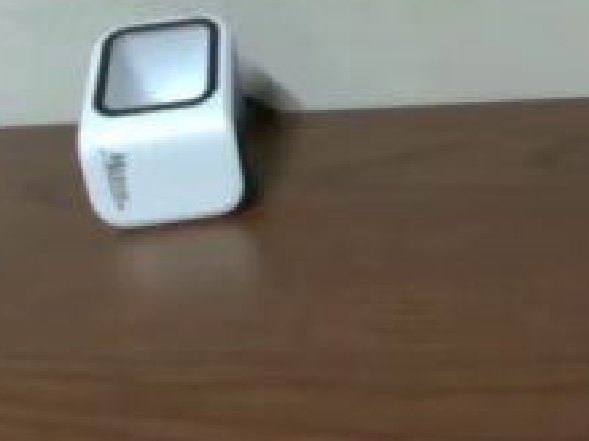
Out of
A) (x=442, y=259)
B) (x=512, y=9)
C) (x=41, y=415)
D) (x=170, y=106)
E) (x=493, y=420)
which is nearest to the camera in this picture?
(x=493, y=420)

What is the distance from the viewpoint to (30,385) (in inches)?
16.29

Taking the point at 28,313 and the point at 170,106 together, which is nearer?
the point at 28,313

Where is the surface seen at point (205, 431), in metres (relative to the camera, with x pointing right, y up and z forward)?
(-0.034, -0.086, 0.364)

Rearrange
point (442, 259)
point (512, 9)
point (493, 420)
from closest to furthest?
point (493, 420)
point (442, 259)
point (512, 9)

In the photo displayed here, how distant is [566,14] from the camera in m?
0.56

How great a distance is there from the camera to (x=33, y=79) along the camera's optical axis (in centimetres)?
67.9

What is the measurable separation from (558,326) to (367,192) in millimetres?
169

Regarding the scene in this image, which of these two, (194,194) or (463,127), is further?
(463,127)

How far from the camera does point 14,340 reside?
1.465 feet

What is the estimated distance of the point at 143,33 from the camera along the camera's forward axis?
55.7 cm

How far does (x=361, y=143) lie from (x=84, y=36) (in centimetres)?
22.1

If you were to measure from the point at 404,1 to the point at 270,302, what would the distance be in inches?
9.85

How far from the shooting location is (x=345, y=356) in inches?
15.28

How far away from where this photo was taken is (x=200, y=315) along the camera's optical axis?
1.430 feet

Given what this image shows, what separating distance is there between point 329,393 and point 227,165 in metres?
0.17

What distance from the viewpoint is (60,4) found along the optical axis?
2.105 feet

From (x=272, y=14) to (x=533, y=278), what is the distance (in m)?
0.29

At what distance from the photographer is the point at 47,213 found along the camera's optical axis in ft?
1.84

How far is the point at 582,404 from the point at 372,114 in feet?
1.06

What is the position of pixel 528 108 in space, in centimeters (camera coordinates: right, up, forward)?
(16.1, 7.7, 58.2)

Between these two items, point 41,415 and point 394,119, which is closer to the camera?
point 41,415

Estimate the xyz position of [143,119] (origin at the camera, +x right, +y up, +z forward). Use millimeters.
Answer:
(-80, 56, 499)
